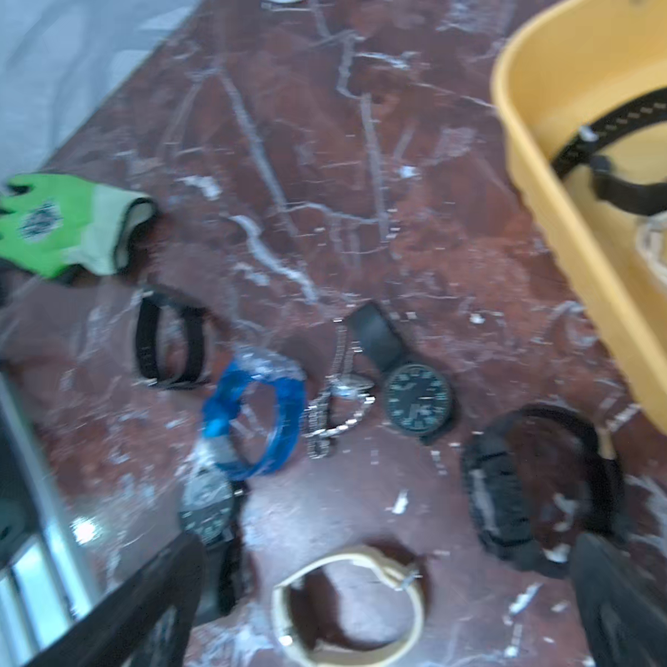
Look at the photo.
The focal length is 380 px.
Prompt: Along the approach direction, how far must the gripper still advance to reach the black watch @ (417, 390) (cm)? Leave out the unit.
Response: 12.4

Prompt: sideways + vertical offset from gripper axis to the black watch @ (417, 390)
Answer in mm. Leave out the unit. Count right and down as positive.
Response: (18, 39)

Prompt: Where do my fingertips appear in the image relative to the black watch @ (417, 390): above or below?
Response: below

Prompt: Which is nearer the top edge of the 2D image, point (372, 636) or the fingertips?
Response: the fingertips

